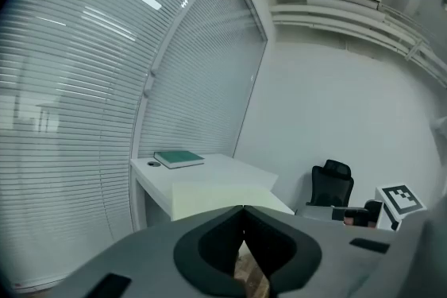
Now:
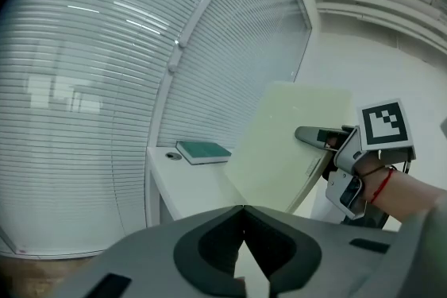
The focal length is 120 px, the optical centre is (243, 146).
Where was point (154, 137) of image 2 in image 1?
[135, 149]
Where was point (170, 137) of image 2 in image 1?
[148, 149]
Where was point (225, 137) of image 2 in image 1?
[195, 144]
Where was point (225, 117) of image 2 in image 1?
[193, 127]
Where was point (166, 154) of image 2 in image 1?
[147, 163]
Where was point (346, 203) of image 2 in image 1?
moved
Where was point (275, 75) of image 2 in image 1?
[235, 85]
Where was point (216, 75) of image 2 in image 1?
[182, 92]
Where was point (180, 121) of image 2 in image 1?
[156, 135]
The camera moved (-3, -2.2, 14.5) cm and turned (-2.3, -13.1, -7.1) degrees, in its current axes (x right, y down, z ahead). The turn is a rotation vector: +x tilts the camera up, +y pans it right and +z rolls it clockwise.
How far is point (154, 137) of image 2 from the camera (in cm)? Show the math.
In image 1: (135, 149)
Lens distortion: too large to triangulate
Estimated depth ≈ 44.4 cm
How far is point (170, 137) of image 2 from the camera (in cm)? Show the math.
In image 1: (148, 149)
Lens distortion: too large to triangulate
Estimated depth ≈ 51.7 cm
